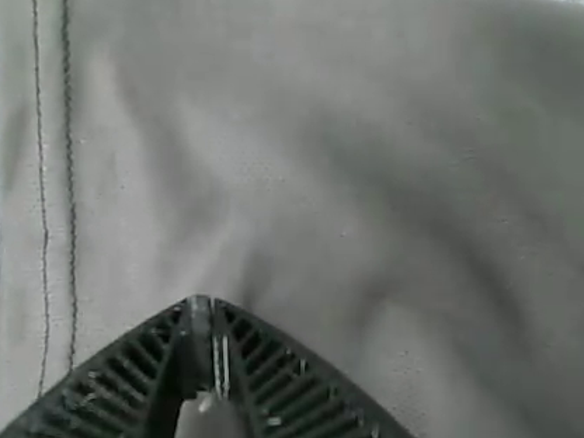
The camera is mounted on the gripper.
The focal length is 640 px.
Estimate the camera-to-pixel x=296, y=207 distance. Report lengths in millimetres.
153mm
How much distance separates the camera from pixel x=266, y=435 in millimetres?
91mm
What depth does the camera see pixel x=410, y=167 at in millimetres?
158mm
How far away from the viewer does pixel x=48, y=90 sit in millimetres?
146mm
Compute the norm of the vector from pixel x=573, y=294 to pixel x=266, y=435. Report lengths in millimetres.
101mm
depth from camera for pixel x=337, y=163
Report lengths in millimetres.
155mm
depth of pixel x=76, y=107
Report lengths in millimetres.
147mm
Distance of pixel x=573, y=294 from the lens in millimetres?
162mm
